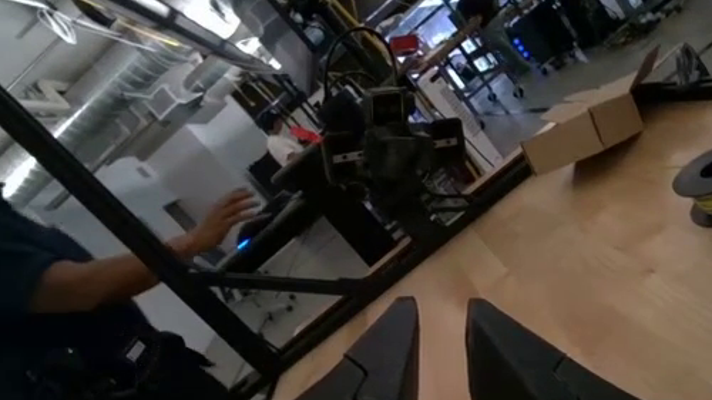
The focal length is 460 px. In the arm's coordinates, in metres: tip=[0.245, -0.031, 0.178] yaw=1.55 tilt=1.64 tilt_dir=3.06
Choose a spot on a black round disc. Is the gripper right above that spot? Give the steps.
Black round disc: at (708, 219)
Where the gripper would land: below the image
Gap right in the image ≈ 0.169 m
Gap up in the image ≈ 0.258 m
Image right, in the arm's axes = (cos(yaw), sin(yaw)) = (cos(1.55), sin(1.55)) = (0.021, 1.000)
Image up, in the arm's axes = (-sin(yaw), cos(yaw)) = (-1.000, 0.021)
Move = gap right * image right + gap up * image up = 0.169 * (0.021, 1.000) + 0.258 * (-1.000, 0.021) = (-0.254, 0.174) m
Goal = tip + move = (0.245, -0.031) + (-0.254, 0.174) = (-0.009, 0.143) m
Length of the move = sqrt((-0.254)^2 + 0.174^2) = 0.308 m
Lined up (within 0.02 m)? 0.308 >= 0.02, so no
